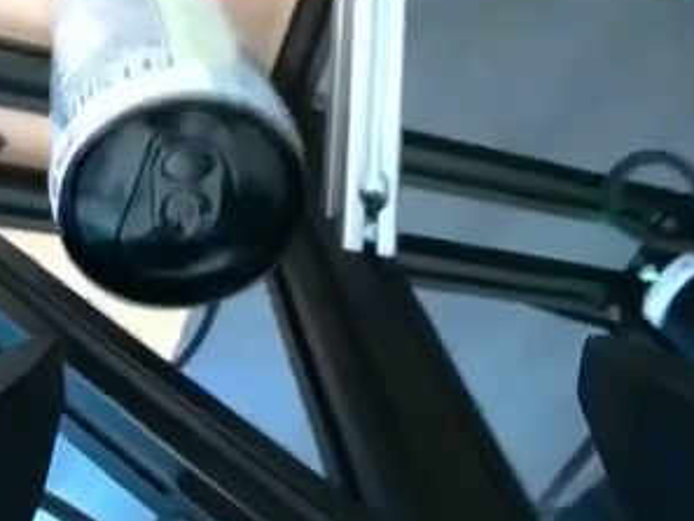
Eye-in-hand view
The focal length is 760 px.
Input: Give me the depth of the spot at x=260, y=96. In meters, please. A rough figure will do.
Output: Its depth is about 0.16 meters.
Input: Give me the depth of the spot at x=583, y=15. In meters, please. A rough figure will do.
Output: Its depth is about 1.29 meters.
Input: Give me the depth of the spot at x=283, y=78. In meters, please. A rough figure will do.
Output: Its depth is about 0.32 meters.
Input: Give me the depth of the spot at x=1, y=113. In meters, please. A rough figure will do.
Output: Its depth is about 0.29 meters.
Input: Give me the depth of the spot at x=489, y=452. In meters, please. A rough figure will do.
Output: Its depth is about 0.19 meters.
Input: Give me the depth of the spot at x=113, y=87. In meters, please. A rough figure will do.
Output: Its depth is about 0.15 meters.
